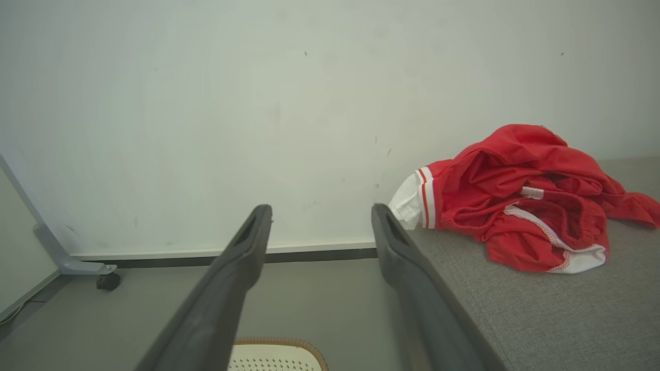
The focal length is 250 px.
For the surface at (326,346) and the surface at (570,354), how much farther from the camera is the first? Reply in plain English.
The surface at (326,346) is 37.1 cm farther back.
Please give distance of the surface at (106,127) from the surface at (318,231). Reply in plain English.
It's about 64.5 cm.
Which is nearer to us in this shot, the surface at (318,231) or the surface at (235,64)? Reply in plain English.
The surface at (235,64) is nearer.
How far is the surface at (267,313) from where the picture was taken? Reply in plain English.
It's 65.8 cm away.
